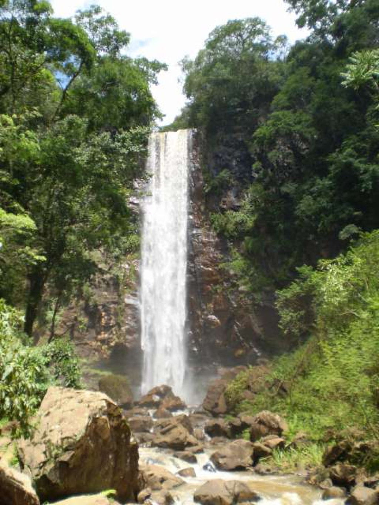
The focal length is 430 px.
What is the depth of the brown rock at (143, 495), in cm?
723.4
